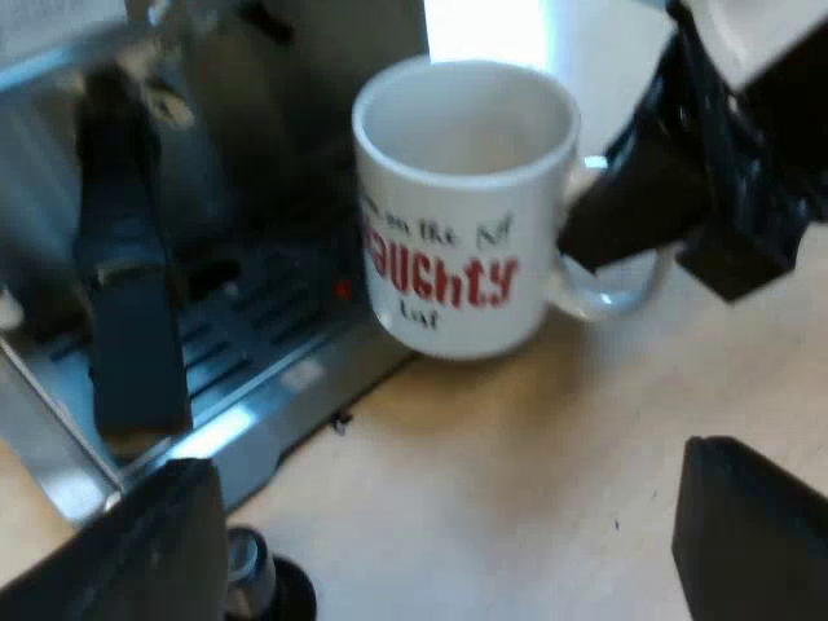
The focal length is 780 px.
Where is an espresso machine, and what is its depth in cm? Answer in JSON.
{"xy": [211, 242], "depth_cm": 41.9}
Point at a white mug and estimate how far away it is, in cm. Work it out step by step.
Pixel: (467, 142)
Edge pixels: (447, 62), (536, 328)
Size in the image = sqrt((536 - 447)^2 + (328 - 62)^2) = 280 px
True size: about 11.3 cm
Depth = focal length * true size / size in the image = 780 * 11.3 / 280 = 31.5 cm
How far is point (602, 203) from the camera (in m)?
0.262
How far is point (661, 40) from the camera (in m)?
0.656
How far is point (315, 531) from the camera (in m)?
0.373
